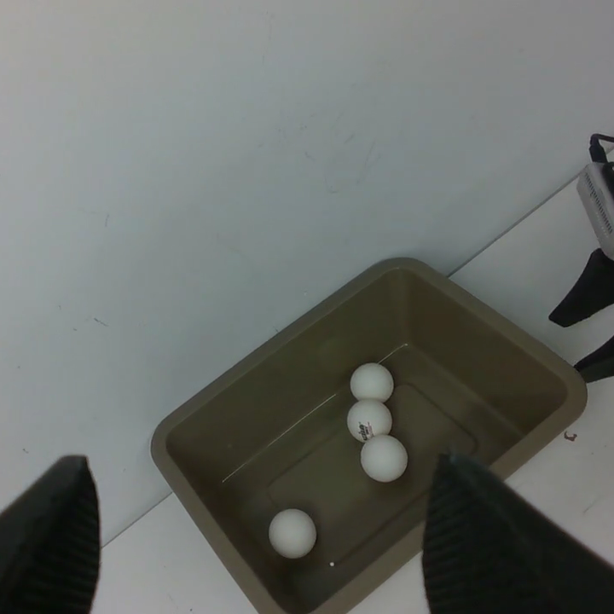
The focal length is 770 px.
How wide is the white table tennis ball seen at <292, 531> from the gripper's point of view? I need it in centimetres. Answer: 3.8 centimetres.
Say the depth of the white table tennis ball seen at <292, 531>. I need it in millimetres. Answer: 625 millimetres.
